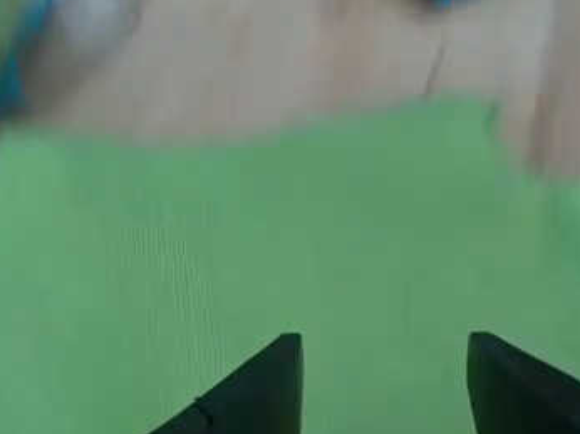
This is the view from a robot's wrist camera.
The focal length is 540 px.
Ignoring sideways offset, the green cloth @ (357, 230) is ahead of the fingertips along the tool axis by 9.6 cm.
